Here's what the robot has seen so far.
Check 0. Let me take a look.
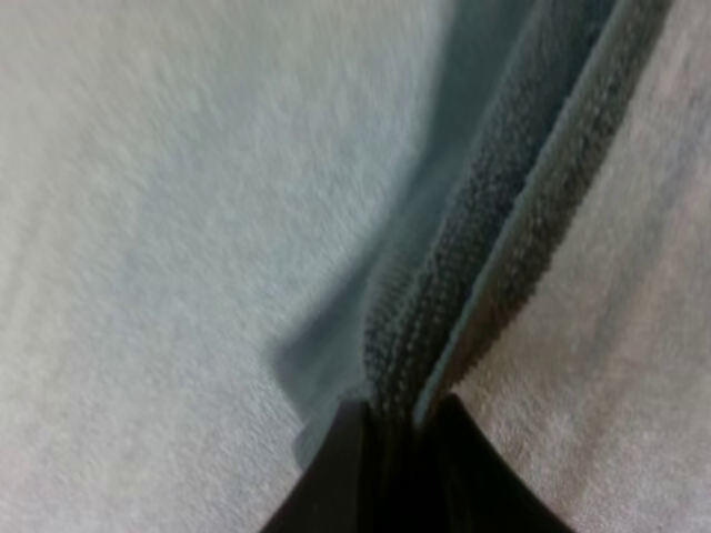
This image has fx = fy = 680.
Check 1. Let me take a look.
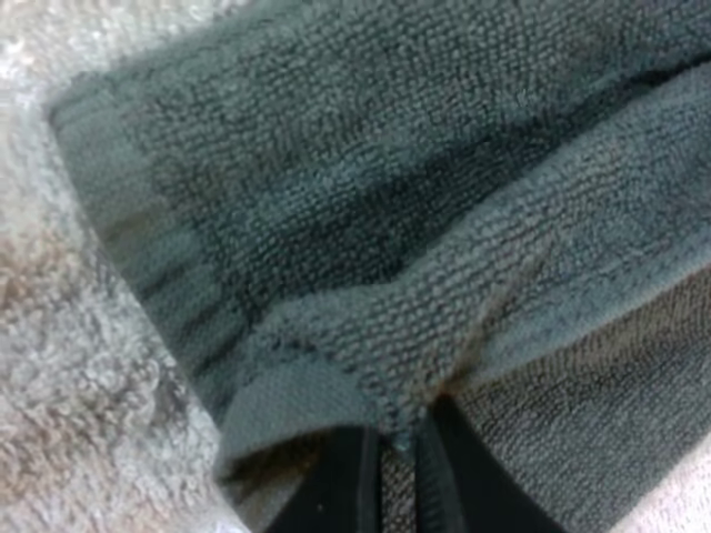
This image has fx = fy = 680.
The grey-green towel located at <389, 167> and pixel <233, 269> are 2.8 cm apart.
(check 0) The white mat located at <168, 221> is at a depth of 42.8 cm.
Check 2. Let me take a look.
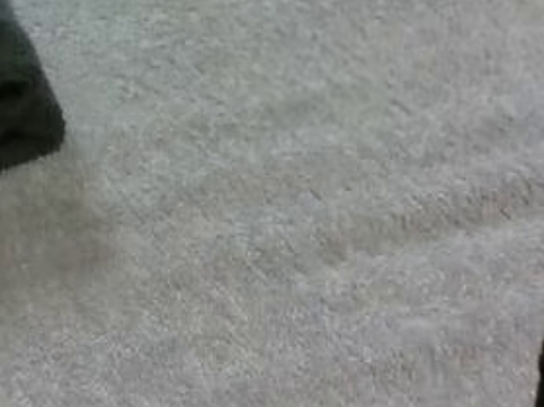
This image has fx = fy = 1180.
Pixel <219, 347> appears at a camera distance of 38.4 cm.
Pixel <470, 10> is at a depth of 46.0 cm.
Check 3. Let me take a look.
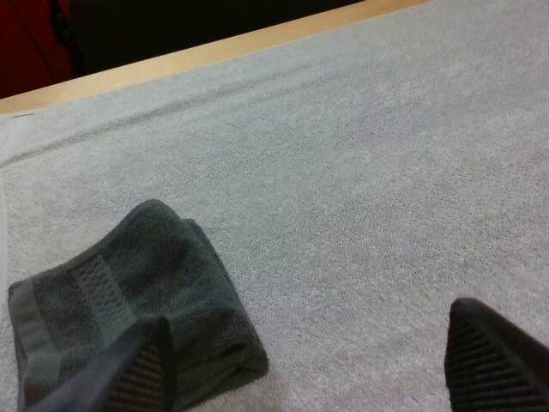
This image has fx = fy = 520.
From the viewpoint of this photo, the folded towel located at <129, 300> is 36.3 cm away.
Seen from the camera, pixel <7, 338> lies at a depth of 39.5 cm.
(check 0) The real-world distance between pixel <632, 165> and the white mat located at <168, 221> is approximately 27.4 cm.
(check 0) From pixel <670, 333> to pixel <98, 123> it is 36.7 cm.
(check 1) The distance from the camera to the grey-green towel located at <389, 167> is 10.4 cm.
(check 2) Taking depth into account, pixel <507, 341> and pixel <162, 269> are 11.3 cm apart.
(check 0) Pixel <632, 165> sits 34.2 cm from the camera.
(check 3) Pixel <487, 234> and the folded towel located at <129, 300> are 26.7 cm apart.
